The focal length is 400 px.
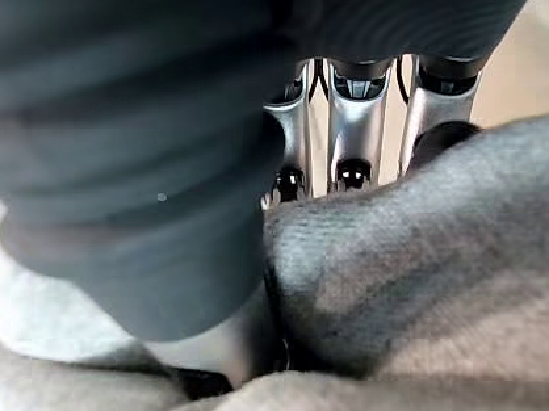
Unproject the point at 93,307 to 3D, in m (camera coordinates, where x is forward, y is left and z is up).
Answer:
(0.067, 0.029, -0.017)

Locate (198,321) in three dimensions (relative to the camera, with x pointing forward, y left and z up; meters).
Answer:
(0.065, 0.012, -0.018)

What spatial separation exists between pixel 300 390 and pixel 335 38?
0.059m

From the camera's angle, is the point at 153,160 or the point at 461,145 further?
the point at 461,145

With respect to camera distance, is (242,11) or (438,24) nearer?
(242,11)

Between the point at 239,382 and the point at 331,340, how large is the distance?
0.019 m

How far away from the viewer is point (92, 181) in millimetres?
50

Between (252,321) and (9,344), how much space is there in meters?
0.043

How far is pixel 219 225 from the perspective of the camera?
57 millimetres

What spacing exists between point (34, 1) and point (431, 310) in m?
0.065

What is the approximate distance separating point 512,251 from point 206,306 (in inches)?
1.92

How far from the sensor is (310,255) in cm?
7.4

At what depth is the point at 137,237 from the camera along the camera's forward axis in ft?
0.174

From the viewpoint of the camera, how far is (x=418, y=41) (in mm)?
74

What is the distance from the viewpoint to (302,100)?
0.419 ft

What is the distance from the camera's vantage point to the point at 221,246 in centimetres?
6.0

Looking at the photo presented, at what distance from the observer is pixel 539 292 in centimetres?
5.5

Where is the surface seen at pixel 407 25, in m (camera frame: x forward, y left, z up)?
(0.070, -0.024, 0.032)

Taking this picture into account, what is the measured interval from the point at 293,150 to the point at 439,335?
0.291ft

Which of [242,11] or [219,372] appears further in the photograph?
[219,372]

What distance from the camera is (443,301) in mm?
62
